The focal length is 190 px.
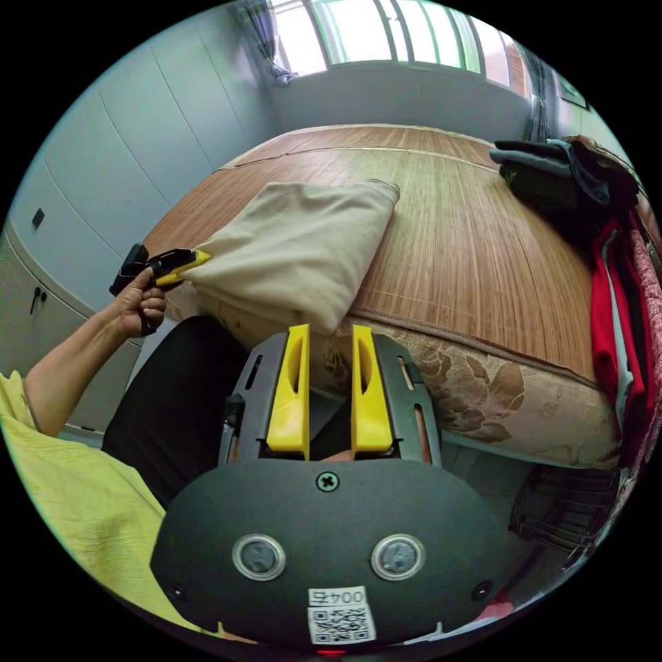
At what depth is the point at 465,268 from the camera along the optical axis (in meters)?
0.260

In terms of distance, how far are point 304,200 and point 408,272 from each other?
0.254 metres

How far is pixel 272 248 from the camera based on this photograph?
0.283 metres

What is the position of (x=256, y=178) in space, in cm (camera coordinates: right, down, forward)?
(-28.1, -60.5, 56.8)

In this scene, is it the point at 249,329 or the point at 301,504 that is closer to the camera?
the point at 301,504

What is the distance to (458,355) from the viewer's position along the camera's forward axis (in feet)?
0.695

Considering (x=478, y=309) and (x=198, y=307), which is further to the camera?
(x=198, y=307)

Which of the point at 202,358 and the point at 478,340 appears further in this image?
the point at 202,358

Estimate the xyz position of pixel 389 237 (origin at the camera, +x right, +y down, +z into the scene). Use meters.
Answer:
(0.110, -0.179, 0.317)

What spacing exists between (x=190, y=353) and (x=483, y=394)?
456 millimetres

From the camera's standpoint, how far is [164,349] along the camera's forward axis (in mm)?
273

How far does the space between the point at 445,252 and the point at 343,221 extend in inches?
7.17

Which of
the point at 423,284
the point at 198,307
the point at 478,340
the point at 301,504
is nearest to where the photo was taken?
the point at 301,504

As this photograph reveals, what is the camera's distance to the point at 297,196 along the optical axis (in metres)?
0.339

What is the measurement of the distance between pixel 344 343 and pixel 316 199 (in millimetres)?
288

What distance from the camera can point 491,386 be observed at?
0.626 ft

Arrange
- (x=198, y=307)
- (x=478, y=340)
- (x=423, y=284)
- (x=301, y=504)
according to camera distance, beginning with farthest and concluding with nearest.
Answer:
(x=198, y=307) > (x=423, y=284) > (x=478, y=340) > (x=301, y=504)

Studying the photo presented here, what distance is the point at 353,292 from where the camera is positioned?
0.231 metres

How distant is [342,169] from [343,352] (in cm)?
58.1

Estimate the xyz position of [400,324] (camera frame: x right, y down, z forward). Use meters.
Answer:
(0.093, -0.014, 0.241)

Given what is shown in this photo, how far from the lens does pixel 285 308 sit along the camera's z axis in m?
0.250

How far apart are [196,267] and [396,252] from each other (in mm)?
358

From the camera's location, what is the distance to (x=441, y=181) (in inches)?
15.19
